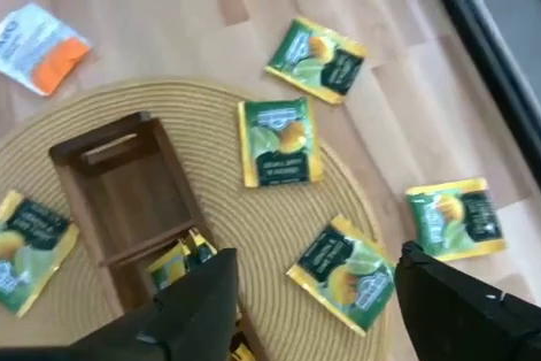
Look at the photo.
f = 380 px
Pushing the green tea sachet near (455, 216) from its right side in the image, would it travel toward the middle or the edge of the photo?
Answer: the middle
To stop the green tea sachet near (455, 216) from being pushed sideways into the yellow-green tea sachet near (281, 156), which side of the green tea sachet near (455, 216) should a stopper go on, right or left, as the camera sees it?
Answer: left
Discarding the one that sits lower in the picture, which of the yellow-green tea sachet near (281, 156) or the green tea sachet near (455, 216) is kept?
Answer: the yellow-green tea sachet
